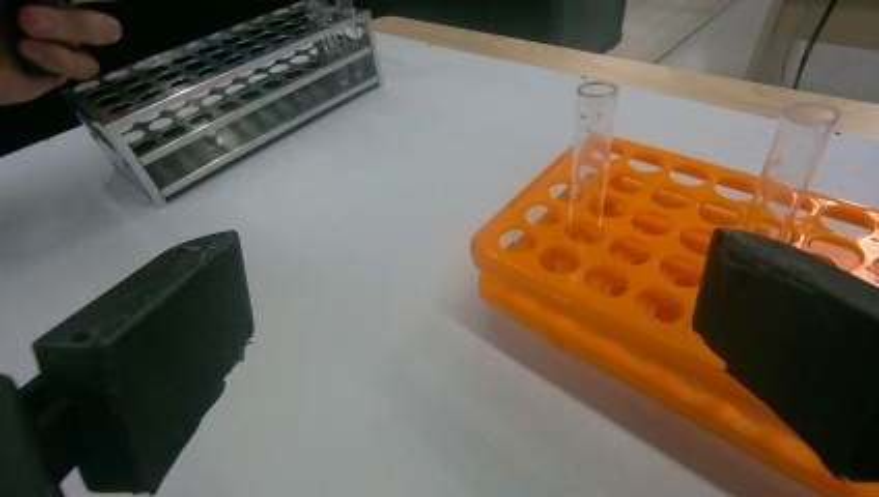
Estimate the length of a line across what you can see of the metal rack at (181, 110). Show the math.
Actual size ≈ 24.6 cm
Opposite edges: (104, 150), (374, 49)
Apparent size = √((374 − 104)² + (150 − 49)²) = 288 px
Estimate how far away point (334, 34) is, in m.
0.41
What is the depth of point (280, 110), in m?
0.40
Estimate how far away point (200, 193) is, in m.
0.36
